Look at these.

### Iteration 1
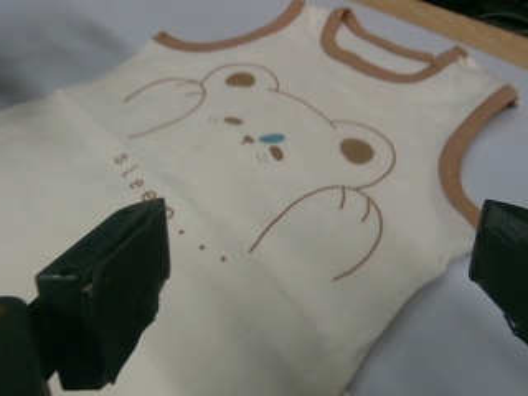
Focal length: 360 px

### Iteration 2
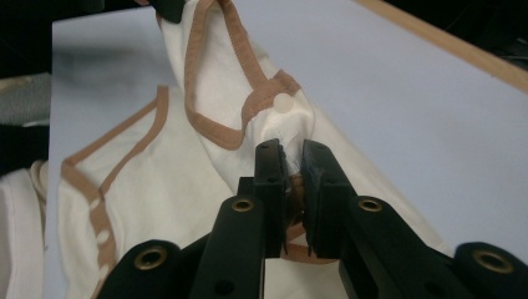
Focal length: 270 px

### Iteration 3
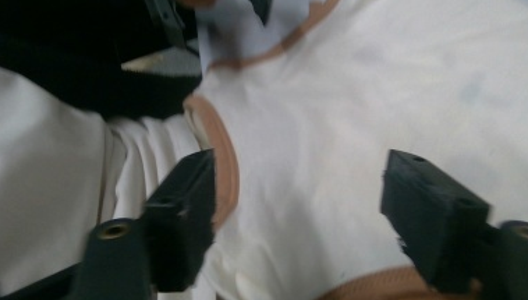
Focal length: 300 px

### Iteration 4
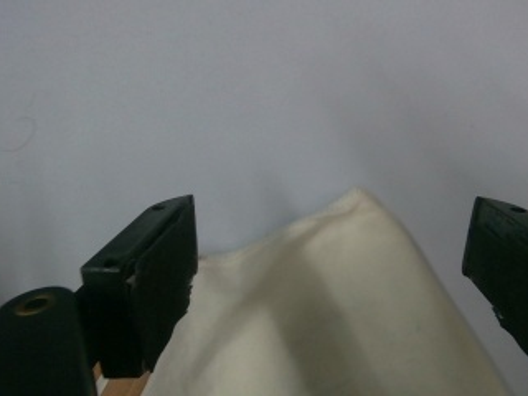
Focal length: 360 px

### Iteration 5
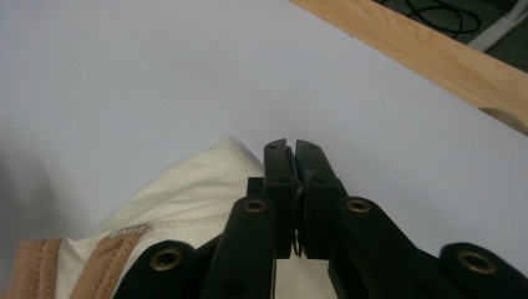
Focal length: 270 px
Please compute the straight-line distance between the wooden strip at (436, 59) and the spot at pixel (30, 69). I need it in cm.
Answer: The direct distance between the wooden strip at (436, 59) and the spot at pixel (30, 69) works out to 42 cm.
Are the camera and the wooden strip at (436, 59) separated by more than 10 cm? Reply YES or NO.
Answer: YES.
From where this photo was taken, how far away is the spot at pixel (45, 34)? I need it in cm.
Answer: In this image, the depth of the spot at pixel (45, 34) is roughly 30 cm.
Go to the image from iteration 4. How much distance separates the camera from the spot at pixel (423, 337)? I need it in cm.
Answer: From where the picture was taken, the spot at pixel (423, 337) is about 12 cm away.
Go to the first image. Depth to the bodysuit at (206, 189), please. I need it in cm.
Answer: The z-distance from the camera to the bodysuit at (206, 189) is 20 cm.
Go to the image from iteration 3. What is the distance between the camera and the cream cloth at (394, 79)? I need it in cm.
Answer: The distance between the lens and the cream cloth at (394, 79) is 19 cm.
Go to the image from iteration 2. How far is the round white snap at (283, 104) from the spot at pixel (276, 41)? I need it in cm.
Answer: As the crow flies, the round white snap at (283, 104) to the spot at pixel (276, 41) is 31 cm.
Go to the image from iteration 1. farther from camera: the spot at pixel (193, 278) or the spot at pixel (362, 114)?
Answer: Of the spot at pixel (193, 278) and the spot at pixel (362, 114), the one farther from the camera is the spot at pixel (362, 114).
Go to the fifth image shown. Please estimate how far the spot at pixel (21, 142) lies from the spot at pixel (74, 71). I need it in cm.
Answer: A straight line from the spot at pixel (21, 142) to the spot at pixel (74, 71) would be 9 cm long.
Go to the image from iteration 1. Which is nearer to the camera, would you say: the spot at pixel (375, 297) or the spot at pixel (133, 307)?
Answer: Weighing the spot at pixel (375, 297) against the spot at pixel (133, 307) for camera distance, the nearer is the spot at pixel (133, 307).
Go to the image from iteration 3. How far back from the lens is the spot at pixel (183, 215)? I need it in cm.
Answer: The spot at pixel (183, 215) is at a depth of 7 cm.
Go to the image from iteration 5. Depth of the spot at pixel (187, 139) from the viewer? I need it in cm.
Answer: Seen from the camera, the spot at pixel (187, 139) lies at a depth of 21 cm.
